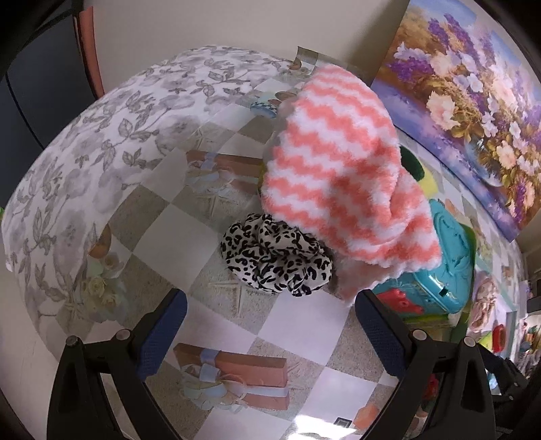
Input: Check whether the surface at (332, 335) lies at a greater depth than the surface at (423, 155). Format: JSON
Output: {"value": false}
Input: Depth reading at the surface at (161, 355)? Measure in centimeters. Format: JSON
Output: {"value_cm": 7.2}
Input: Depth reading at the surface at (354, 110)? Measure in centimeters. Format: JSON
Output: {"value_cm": 9.7}
